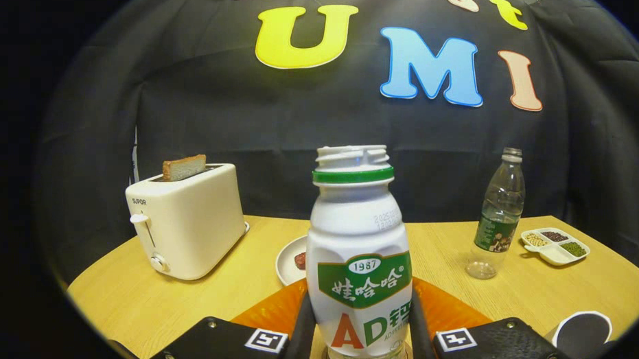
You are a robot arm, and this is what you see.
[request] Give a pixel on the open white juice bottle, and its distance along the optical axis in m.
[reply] <359, 258>, 0.08 m
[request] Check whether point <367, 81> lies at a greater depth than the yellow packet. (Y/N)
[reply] I don't see the yellow packet anywhere in the frame.
